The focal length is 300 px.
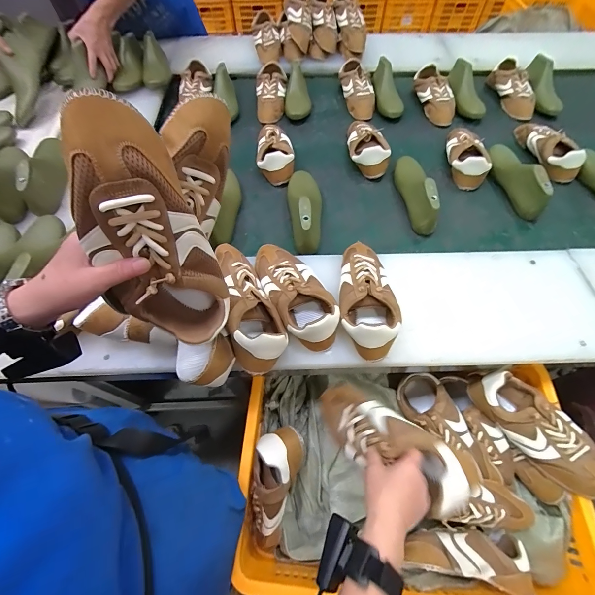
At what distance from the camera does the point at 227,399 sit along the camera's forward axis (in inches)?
45.68

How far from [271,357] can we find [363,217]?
475mm

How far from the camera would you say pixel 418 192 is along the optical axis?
723 millimetres

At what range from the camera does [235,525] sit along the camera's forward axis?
0.438 m

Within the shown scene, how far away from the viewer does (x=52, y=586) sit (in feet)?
0.498

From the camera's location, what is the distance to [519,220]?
0.785 meters

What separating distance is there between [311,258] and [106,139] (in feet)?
1.540

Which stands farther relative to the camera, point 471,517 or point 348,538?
point 471,517

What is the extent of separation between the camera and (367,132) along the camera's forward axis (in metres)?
0.859

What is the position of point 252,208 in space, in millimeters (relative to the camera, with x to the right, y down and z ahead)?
(-120, -237, 807)

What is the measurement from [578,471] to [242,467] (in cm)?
58.0

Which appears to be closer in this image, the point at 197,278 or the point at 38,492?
the point at 38,492

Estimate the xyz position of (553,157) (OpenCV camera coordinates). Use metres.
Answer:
(0.689, -0.375, 0.817)

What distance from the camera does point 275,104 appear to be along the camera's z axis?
100.2cm

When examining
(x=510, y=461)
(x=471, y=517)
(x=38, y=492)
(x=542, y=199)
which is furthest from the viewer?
(x=542, y=199)

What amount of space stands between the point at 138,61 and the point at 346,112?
28.40 inches

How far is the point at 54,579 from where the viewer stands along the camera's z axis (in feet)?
0.505

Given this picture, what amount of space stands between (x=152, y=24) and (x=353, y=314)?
51.57 inches

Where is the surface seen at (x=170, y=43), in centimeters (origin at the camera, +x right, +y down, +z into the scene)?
(-48.7, -97.1, 116.2)

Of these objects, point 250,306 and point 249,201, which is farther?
point 249,201

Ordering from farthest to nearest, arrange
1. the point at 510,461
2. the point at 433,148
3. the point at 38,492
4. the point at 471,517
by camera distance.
1. the point at 433,148
2. the point at 510,461
3. the point at 471,517
4. the point at 38,492

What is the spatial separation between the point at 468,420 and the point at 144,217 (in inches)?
25.59

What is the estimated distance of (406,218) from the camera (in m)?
0.782
